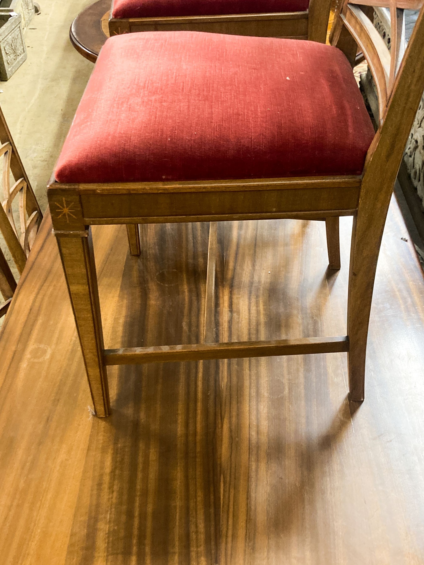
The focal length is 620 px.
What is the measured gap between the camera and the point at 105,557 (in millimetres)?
870

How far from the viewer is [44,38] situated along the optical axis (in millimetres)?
3324

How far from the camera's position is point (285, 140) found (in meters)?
0.79

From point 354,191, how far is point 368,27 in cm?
29

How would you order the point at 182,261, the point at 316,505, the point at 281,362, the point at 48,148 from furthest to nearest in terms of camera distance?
the point at 48,148
the point at 182,261
the point at 281,362
the point at 316,505

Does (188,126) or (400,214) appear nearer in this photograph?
(188,126)

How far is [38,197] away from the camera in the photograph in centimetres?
219

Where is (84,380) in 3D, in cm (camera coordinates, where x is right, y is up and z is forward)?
(-23, -18, 112)

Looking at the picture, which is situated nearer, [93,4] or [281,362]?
[281,362]

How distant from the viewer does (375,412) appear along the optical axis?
3.46 feet

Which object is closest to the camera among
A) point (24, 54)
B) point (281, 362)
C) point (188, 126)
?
point (188, 126)

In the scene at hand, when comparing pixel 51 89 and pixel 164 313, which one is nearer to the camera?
pixel 164 313

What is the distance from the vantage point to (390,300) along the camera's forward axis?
4.11 ft

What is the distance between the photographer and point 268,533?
35.2 inches

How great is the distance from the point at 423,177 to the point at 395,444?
0.84 meters

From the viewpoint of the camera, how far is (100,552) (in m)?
0.88

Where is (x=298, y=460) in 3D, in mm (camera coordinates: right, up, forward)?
(140, -288, 987)

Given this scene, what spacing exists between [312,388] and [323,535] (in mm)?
273

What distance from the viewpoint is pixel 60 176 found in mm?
794

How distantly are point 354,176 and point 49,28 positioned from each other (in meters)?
3.08

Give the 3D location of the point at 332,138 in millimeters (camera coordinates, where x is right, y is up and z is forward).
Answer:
(156, 187, 800)

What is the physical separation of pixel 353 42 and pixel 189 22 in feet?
1.07

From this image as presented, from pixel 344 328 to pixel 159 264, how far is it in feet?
1.41
